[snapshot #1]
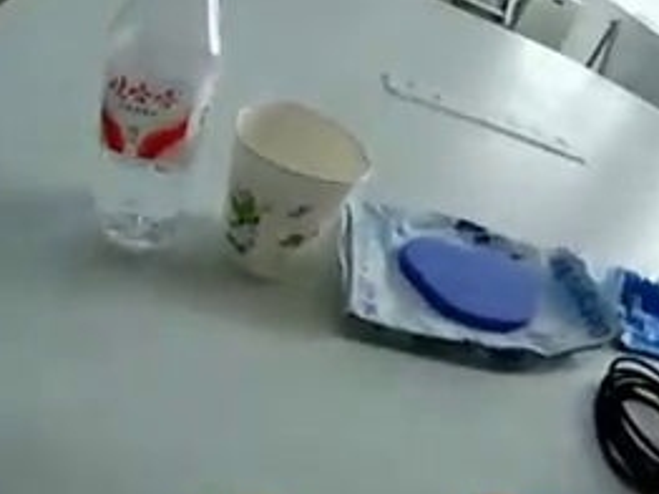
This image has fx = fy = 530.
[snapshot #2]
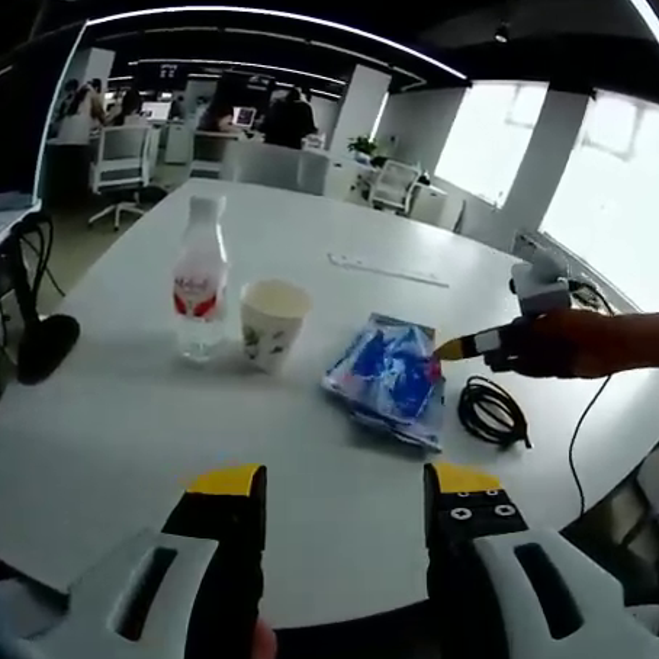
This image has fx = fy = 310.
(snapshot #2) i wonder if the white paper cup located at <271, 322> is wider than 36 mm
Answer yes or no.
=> yes
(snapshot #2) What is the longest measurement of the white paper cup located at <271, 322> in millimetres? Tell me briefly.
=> It comes to about 91 mm.
